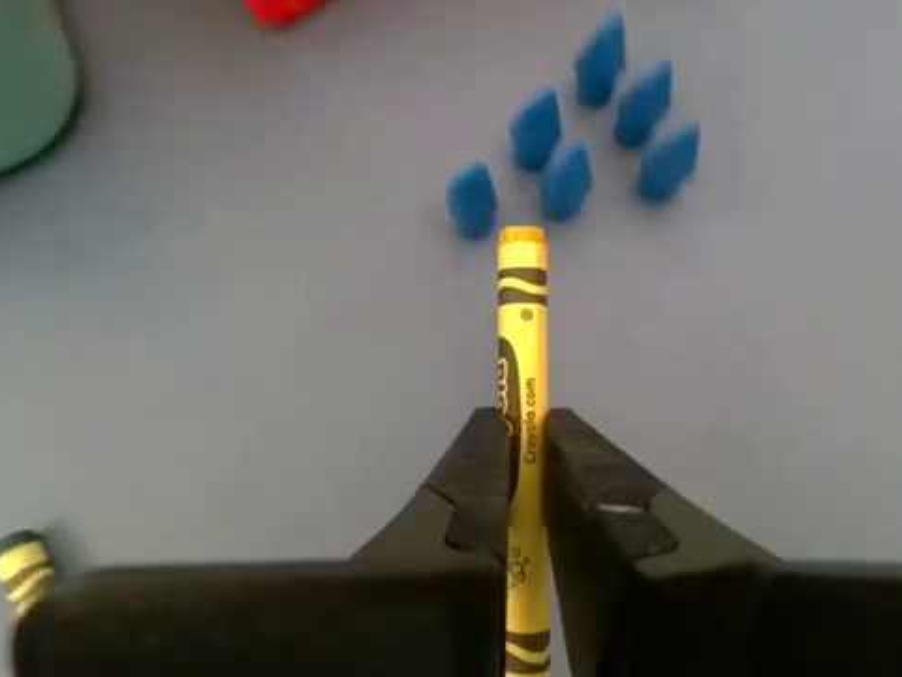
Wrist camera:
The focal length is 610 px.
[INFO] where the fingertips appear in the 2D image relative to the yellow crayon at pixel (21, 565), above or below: above
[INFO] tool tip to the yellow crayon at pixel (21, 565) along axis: 0.9 cm
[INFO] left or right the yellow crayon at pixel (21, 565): left
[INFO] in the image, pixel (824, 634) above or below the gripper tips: below
